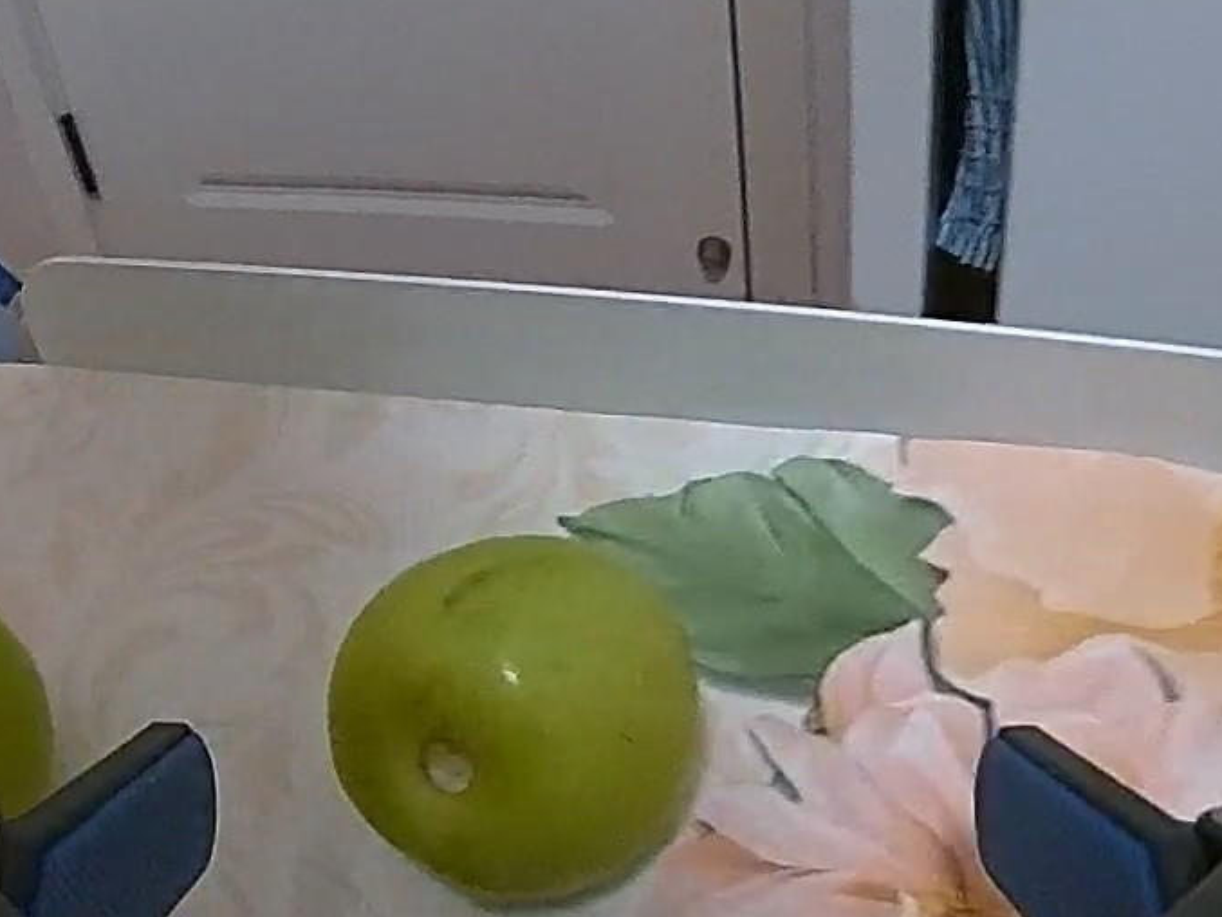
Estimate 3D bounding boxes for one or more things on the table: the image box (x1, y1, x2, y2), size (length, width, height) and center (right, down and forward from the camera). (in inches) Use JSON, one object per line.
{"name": "green apple", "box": [327, 536, 702, 903], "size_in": [1.9, 1.6, 1.8], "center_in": [-0.5, 1.7, 7.5]}

